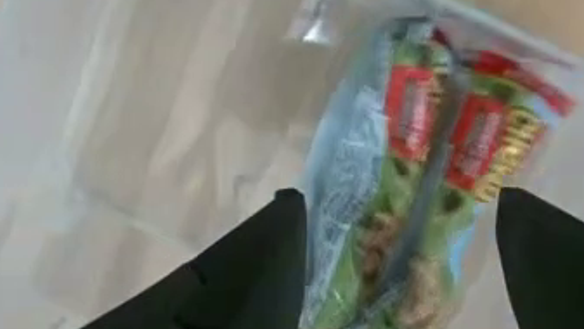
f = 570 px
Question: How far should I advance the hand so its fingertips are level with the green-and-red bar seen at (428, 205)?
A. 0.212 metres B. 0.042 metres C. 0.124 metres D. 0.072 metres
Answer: D

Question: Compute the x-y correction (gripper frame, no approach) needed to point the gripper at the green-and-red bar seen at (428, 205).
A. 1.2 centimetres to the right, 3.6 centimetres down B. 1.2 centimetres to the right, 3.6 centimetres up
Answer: A

